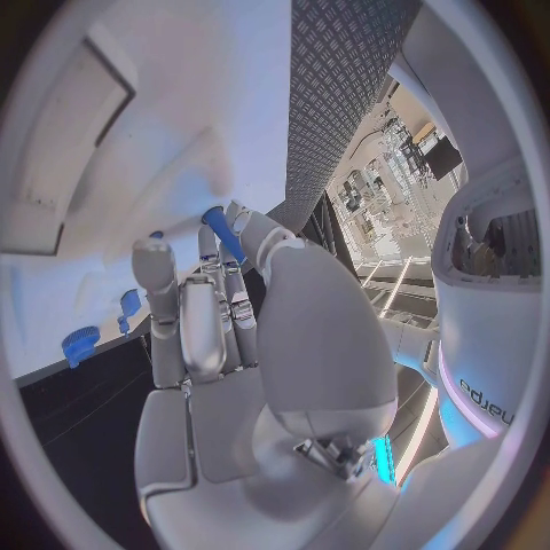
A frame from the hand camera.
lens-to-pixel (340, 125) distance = 12.3 centimeters
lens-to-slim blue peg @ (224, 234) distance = 12.4 centimeters
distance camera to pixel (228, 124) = 6.9 centimeters
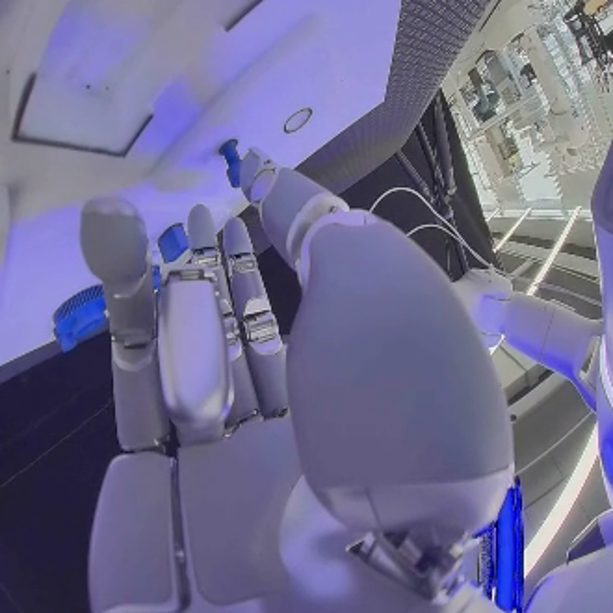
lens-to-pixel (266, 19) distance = 6.6 centimeters
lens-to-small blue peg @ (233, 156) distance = 12.5 centimeters
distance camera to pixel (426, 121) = 59.5 centimeters
